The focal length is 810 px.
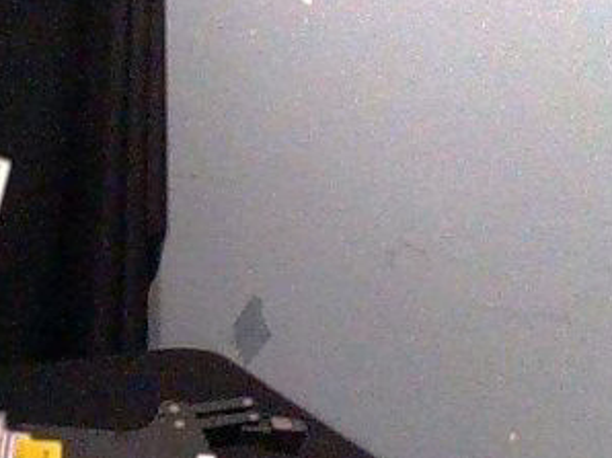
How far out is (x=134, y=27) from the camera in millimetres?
941

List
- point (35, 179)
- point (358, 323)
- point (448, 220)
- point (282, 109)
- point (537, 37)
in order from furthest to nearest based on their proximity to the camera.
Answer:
point (35, 179) > point (282, 109) > point (358, 323) > point (448, 220) > point (537, 37)

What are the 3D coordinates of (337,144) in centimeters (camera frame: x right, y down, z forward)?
(2.6, -7.2, 72.7)

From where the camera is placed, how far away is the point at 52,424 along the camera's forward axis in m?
0.690

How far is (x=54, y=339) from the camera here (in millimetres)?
974

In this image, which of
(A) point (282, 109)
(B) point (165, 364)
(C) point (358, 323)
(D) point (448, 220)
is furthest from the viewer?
(B) point (165, 364)

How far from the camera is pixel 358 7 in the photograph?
70.0 cm

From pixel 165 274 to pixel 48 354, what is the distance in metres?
0.178

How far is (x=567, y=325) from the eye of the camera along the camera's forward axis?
54.8cm

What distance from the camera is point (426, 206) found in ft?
2.115

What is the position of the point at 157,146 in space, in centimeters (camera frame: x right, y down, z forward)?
(-17.9, -9.8, 97.0)

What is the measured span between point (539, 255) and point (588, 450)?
0.428 feet

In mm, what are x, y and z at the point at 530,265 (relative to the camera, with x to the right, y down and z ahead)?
(149, 26, 570)

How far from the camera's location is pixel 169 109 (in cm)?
96.8

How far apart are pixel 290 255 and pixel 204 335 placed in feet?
0.665

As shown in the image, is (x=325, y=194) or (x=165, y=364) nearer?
(x=325, y=194)

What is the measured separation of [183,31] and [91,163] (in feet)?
0.610

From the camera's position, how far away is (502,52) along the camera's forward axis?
58.6cm

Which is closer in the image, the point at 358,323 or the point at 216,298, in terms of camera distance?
the point at 358,323

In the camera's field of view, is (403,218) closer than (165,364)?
Yes

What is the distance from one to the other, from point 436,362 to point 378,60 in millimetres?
246

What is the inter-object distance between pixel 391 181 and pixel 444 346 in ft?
0.455

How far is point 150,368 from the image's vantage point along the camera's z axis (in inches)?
32.85
